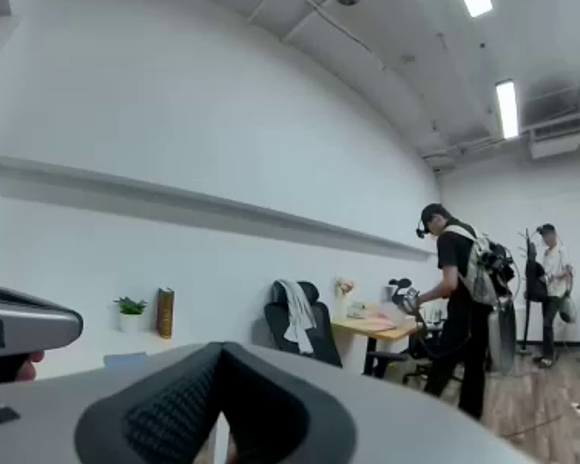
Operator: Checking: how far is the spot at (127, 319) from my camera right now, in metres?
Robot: 0.855 metres.
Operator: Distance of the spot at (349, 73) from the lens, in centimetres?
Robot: 237.8 centimetres.
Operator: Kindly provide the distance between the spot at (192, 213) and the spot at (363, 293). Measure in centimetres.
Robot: 185.8 centimetres.
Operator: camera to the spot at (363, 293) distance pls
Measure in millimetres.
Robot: 2361 millimetres.
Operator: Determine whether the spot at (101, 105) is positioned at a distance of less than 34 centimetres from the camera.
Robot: No.
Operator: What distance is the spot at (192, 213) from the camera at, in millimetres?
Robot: 1233 millimetres.
